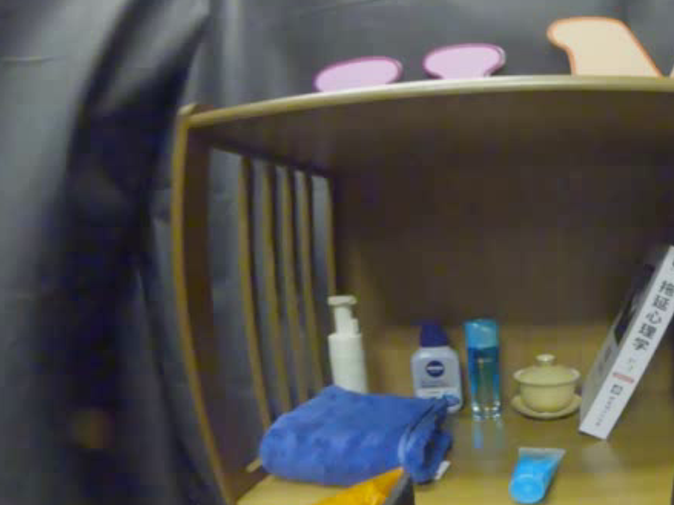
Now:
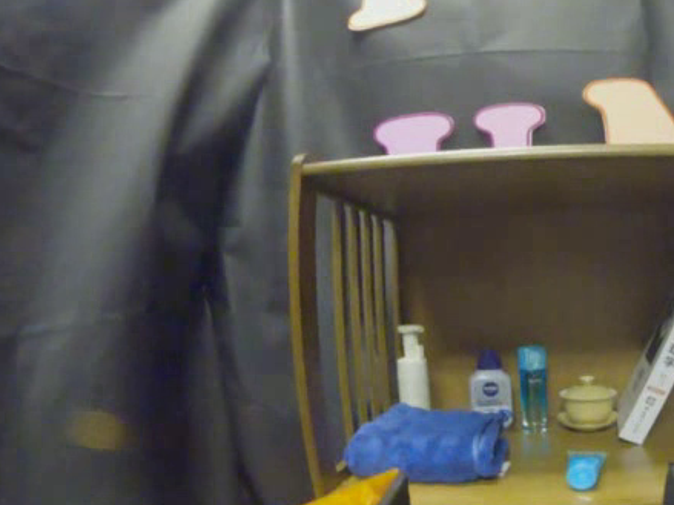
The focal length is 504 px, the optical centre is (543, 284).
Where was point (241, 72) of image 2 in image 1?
[176, 27]
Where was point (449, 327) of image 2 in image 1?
[389, 298]
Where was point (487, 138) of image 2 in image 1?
[435, 80]
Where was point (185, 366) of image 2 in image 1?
[116, 346]
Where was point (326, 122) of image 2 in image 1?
[266, 73]
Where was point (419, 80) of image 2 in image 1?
[366, 23]
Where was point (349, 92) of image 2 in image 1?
[291, 41]
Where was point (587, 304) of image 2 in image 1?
[546, 273]
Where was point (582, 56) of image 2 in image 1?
out of view
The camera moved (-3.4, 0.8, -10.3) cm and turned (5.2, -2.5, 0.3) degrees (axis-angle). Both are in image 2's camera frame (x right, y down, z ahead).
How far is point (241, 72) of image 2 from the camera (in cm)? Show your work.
In image 1: (176, 27)
Lens distortion: too large to triangulate
Depth by eye ≈ 76.1 cm
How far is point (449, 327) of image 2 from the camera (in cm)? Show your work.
In image 1: (389, 298)
Lens distortion: too large to triangulate
Depth by eye ≈ 78.1 cm
